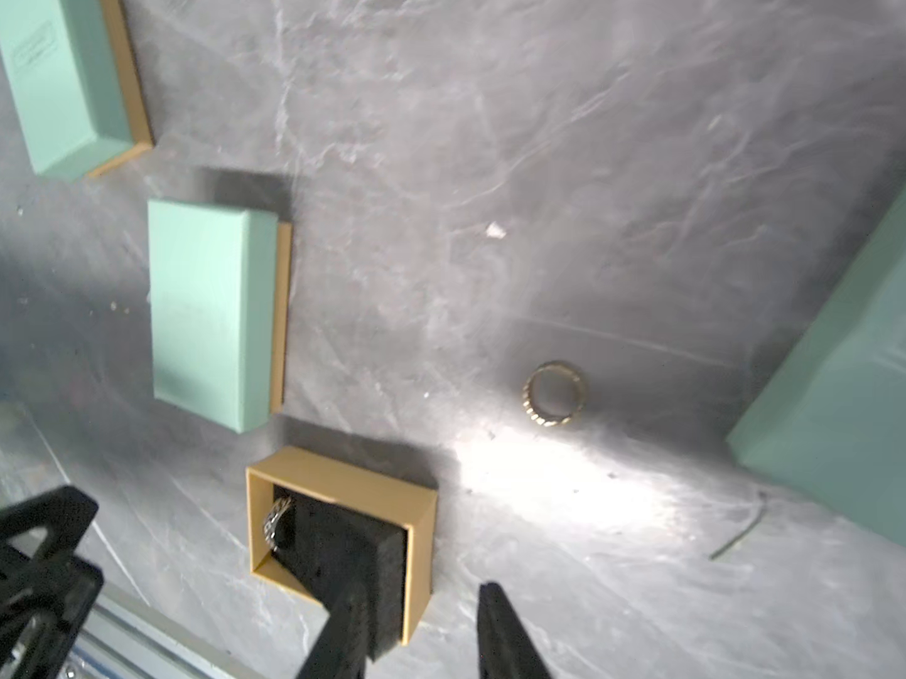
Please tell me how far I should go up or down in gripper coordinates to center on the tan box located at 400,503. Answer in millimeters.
The up/down move of the end effector in its own frame that lines it up with the tan box located at 400,503 is 26 mm down.

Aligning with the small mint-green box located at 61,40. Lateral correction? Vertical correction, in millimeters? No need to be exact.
Aiming the tool tip at the small mint-green box located at 61,40 without moving forward requires 141 mm left and 121 mm up.

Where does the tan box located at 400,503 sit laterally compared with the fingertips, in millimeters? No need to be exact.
The TCP must translate sideways to align with the tan box located at 400,503, by 4 mm left.

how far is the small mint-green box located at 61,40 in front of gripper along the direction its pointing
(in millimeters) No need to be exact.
The fingertips would come level with the small mint-green box located at 61,40 after a forward move of 142 mm.

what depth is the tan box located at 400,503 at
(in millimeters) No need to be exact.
The depth of the tan box located at 400,503 is 159 mm.

